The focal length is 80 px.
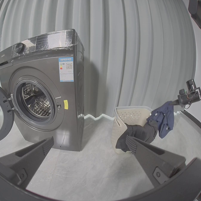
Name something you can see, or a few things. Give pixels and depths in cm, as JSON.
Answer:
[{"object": "basket", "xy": [131, 117], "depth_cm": 76.1}, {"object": "grey washing machine", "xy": [43, 89], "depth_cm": 33.7}]

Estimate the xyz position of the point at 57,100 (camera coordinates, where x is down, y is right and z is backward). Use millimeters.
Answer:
(0, -226, -371)

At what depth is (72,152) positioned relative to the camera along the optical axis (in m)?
0.575

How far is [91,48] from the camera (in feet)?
2.502

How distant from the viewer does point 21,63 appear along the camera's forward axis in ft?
0.821

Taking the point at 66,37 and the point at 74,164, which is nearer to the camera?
the point at 66,37

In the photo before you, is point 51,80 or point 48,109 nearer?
point 51,80

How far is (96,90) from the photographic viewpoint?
911 mm

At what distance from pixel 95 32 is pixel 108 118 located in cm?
108.9

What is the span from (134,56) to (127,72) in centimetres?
21.1

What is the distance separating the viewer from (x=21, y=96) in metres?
0.382

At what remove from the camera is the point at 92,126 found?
932mm

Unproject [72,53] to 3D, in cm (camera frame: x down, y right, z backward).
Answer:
(-20.1, -11.5, -28.3)

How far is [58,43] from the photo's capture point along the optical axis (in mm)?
248

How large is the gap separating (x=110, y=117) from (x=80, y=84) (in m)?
0.750

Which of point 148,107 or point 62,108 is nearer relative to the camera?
point 62,108

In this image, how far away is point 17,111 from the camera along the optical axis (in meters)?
0.378

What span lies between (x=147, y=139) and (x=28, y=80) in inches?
32.69
